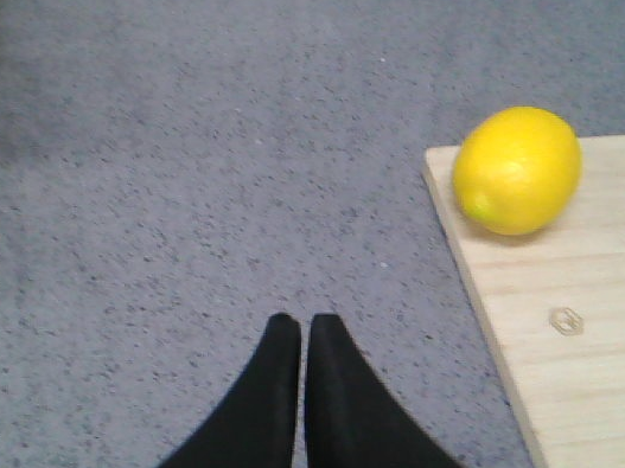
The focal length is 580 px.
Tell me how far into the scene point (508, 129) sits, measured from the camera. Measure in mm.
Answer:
around 322 mm
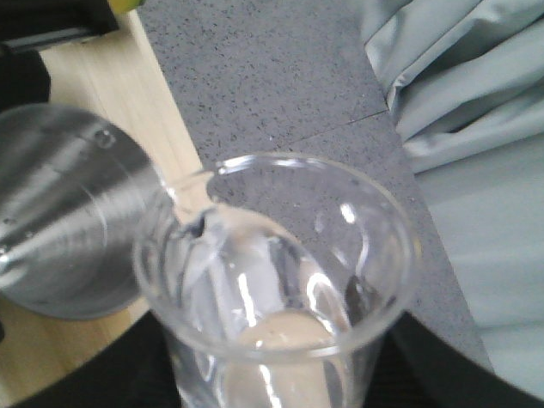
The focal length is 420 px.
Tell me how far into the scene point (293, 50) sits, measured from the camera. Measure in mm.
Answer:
around 400 mm
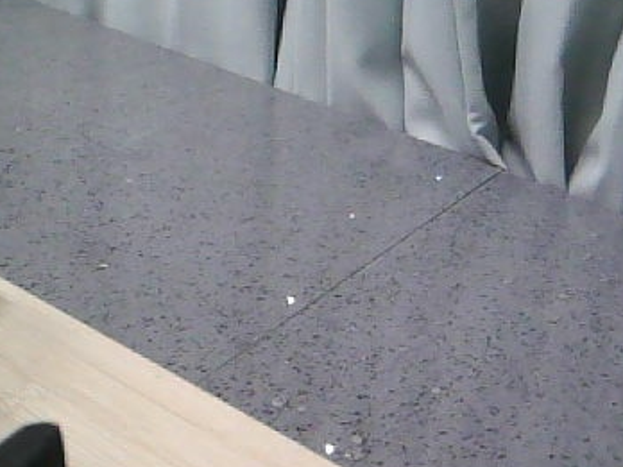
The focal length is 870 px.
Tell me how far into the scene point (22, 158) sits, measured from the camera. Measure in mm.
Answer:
around 529 mm
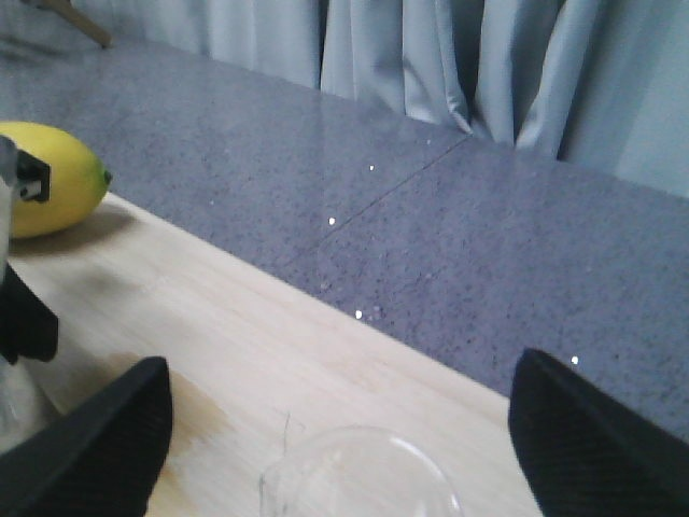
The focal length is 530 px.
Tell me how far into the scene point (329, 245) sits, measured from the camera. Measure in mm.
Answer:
around 362 mm
